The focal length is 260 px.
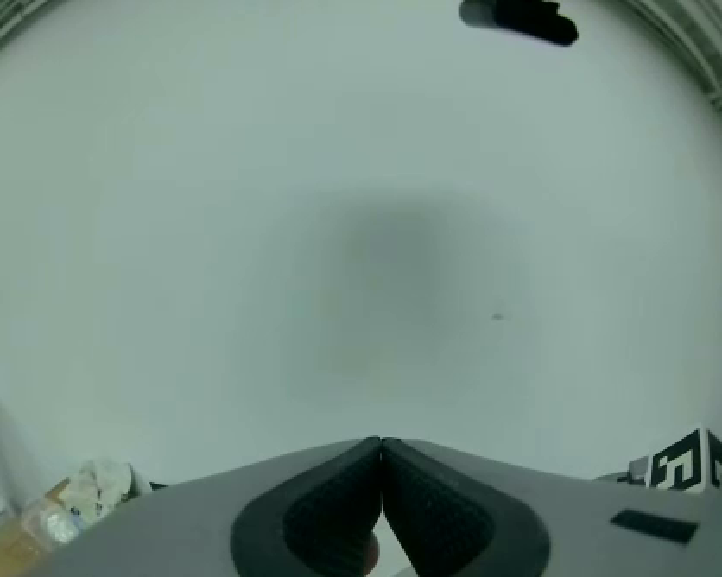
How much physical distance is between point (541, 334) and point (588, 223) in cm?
27.7

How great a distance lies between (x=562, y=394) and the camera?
1.372ft

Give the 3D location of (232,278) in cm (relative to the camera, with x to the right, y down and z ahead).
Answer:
(-21.0, -1.8, 40.6)

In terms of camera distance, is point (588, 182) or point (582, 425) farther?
point (588, 182)

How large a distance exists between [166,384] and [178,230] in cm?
27.2

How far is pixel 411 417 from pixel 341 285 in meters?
0.251

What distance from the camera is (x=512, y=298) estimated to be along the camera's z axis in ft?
1.404

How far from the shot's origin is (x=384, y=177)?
434mm

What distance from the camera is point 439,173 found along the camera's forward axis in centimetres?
44.0

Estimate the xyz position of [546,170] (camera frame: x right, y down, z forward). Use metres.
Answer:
(0.383, -0.257, 0.457)

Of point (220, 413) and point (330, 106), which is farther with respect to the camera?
point (330, 106)

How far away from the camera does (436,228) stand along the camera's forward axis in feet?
1.412

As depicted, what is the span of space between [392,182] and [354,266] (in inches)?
6.37

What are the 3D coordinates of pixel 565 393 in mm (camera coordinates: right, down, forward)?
(417, 205, 419)

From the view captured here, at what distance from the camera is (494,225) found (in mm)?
438

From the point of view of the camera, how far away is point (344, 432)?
39.3cm

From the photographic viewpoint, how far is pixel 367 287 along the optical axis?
1.364 ft

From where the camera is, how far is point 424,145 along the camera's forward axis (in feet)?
1.456

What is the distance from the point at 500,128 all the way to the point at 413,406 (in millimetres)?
568

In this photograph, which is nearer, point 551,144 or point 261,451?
point 261,451

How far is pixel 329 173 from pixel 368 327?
10.50 inches
